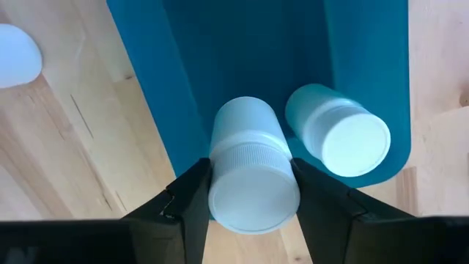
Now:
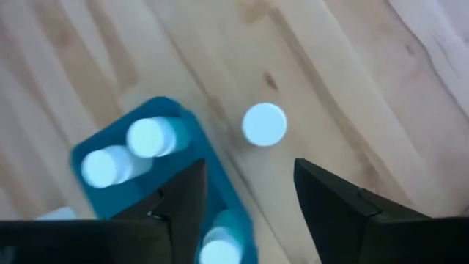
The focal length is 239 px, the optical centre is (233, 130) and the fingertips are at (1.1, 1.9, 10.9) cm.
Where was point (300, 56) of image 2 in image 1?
out of view
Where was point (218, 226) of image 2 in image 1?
[336, 99]
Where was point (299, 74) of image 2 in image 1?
out of view
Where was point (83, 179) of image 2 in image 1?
out of view
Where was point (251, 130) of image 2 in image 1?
out of view
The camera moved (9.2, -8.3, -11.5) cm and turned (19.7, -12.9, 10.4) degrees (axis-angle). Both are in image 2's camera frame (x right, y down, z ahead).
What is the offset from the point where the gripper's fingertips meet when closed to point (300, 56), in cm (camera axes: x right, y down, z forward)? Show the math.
Same point in image 1: out of view, so can't triangulate
Depth by eye ≈ 25.9 cm
Right of the camera = (x - centre x) · depth / focal length = (300 - 233) · 25.9 / 239 = 7.3 cm
Down from the camera = (y - centre y) · depth / focal length = (56 - 130) · 25.9 / 239 = -8.0 cm
Offset = (right, down, depth) - fingertips = (7.3, -8.0, 25.9) - (1.1, 1.9, 10.9) = (6.2, -9.9, 15.0) cm
Between the fingers? no
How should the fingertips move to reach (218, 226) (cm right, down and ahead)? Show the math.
Same point in image 1: (336, 99)
Lens distortion: small
Corrected for the turn = (336, 99) rotated by (-19.7, 12.9, -10.4) degrees = (407, 157)
Shift in x = 407 - 218 = 189 px
Pixels from centre = 407 - 233 = 174 px
Depth = (focal length · move right - pixels from centre · move ahead) / shift = (239 · 9.2 - 174 · (-11.5)) / 189 = (2198.8 - (-2001)) / 189 = 4199.8 / 189 = 22.2 cm
Right of the camera = (x - centre x) · depth / focal length = (218 - 233) · 22.2 / 239 = -1.4 cm
Down from the camera = (y - centre y) · depth / focal length = (226 - 130) · 22.2 / 239 = 8.9 cm
Offset = (right, down, depth) - fingertips = (-1.4, 8.9, 22.2) - (1.1, 1.9, 10.9) = (-2.5, 7.0, 11.3) cm
Between the fingers? no
